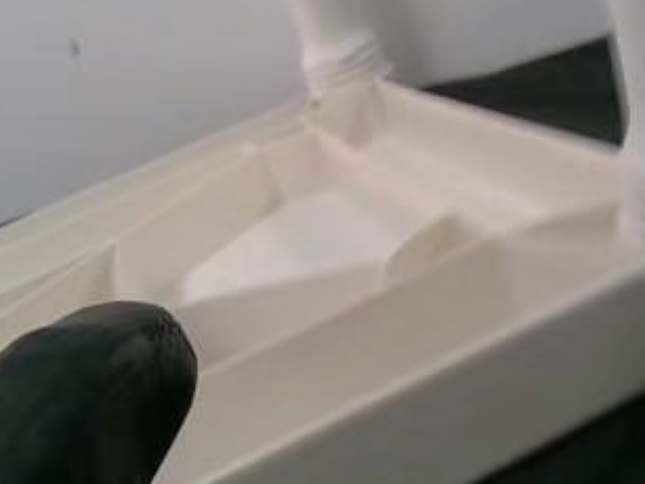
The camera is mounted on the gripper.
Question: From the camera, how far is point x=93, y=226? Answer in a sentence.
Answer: Relative to the camera, point x=93, y=226 sits at a depth of 44.9 centimeters.

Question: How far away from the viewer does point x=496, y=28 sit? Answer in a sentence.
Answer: Relative to the camera, point x=496, y=28 sits at a depth of 51.2 centimeters.

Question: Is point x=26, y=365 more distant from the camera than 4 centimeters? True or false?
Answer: True.

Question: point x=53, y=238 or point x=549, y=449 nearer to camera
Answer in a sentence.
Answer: Between point x=53, y=238 and point x=549, y=449, the one closer to the camera is point x=549, y=449.

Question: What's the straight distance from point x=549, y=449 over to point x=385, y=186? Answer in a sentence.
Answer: The Euclidean distance from point x=549, y=449 to point x=385, y=186 measures 19.0 centimeters.

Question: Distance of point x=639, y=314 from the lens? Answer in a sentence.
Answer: Point x=639, y=314 is at a depth of 22.7 centimeters.

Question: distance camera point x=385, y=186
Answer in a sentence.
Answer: The estimated depth of point x=385, y=186 from the camera is 39.0 centimeters.

